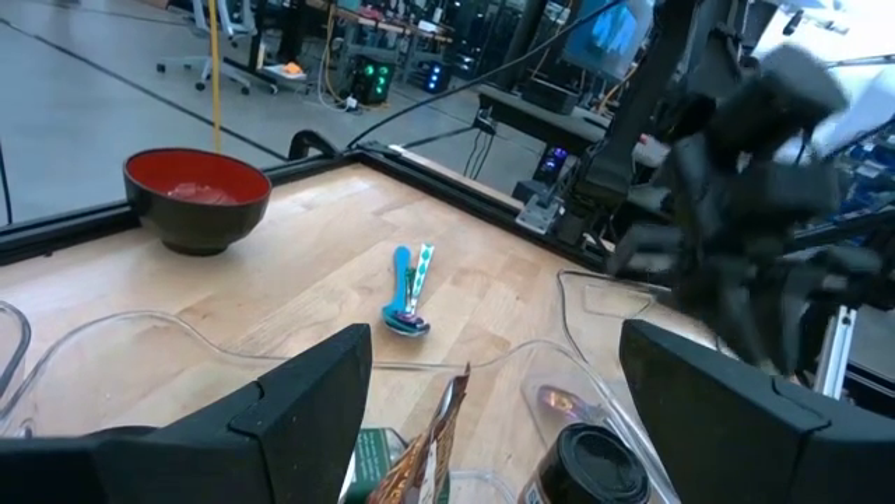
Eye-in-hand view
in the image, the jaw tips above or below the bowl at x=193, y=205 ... below
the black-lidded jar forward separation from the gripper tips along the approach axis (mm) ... 54
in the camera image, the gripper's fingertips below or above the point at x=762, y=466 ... above
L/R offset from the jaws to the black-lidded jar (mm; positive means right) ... 50
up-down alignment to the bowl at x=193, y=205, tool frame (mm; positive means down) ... 26
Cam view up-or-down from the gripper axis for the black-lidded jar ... down
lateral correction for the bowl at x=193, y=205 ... left
